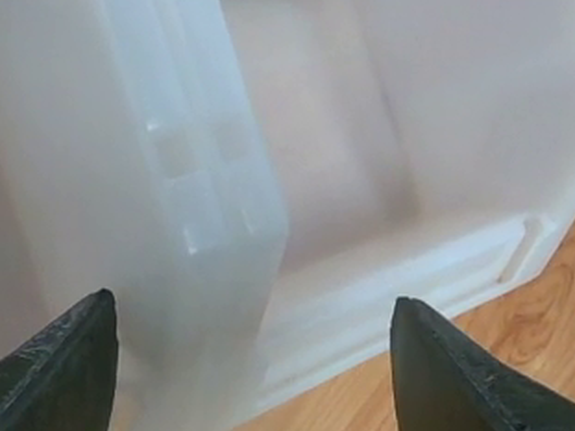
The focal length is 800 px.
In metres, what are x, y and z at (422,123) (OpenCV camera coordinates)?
(0.040, -0.027, 0.239)

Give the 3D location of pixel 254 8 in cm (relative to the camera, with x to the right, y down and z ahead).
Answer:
(-1.0, -5.9, 22.8)

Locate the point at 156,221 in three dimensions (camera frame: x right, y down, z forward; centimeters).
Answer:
(-2.2, 0.1, 13.2)

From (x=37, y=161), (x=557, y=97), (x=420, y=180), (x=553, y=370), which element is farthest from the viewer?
(x=553, y=370)

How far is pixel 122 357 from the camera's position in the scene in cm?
15.9

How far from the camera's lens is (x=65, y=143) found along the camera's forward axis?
0.152 meters

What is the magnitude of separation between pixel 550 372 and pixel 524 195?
0.286 feet

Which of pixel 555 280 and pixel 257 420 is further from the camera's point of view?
pixel 555 280

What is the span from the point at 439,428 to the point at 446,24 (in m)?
0.140

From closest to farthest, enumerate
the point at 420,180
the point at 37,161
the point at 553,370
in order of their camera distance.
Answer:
the point at 37,161, the point at 420,180, the point at 553,370

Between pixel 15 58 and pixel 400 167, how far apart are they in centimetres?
12.6

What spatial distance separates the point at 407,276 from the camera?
7.47 inches

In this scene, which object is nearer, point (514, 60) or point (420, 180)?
point (514, 60)

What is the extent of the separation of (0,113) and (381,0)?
0.385ft

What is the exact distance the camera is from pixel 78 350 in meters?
0.115

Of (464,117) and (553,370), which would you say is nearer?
(464,117)

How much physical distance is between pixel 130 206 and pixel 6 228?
0.060m

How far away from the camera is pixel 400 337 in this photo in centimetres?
14.2

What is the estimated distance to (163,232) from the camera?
13.1 cm

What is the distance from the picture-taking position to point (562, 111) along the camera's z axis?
20.2 centimetres

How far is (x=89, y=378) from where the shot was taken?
4.82 inches

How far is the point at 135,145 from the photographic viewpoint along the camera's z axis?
0.129 meters
